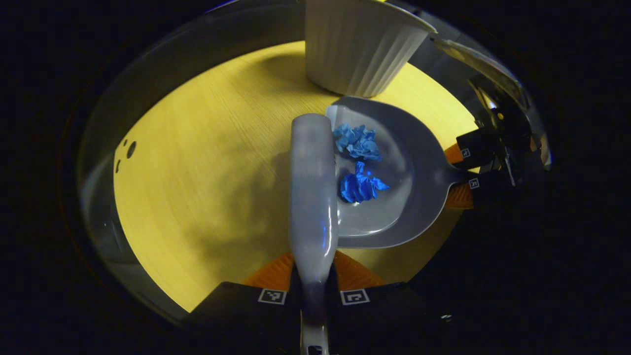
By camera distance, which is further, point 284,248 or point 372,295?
point 284,248

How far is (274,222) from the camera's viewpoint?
0.219 m

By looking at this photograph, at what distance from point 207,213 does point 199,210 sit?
2.1 cm

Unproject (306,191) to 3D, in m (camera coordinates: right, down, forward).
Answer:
(-0.006, 0.009, 0.113)

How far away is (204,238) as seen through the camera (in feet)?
0.689

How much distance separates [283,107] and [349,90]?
129 millimetres

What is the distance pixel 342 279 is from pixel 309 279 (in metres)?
0.024

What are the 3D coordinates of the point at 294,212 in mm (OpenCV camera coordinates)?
(-15, 26, 110)

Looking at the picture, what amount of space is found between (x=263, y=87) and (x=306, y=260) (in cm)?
36.0

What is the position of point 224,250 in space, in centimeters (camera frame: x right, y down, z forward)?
(-15.3, 13.4, 21.0)

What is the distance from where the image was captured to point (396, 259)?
0.211 meters

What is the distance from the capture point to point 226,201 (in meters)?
0.221

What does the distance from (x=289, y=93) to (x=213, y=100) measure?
0.180 metres

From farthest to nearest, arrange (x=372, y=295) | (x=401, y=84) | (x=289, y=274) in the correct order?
(x=401, y=84)
(x=289, y=274)
(x=372, y=295)

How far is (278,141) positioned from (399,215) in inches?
9.17

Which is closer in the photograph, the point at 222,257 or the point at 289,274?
the point at 289,274

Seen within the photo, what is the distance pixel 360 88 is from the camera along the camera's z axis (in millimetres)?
236

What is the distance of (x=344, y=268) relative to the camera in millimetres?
105

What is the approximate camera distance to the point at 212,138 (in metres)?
0.237

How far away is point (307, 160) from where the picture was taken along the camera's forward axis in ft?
0.394

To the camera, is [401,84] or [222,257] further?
[401,84]

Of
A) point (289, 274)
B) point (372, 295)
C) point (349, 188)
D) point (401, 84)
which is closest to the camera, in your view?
point (372, 295)

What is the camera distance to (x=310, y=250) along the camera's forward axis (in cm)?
10.1
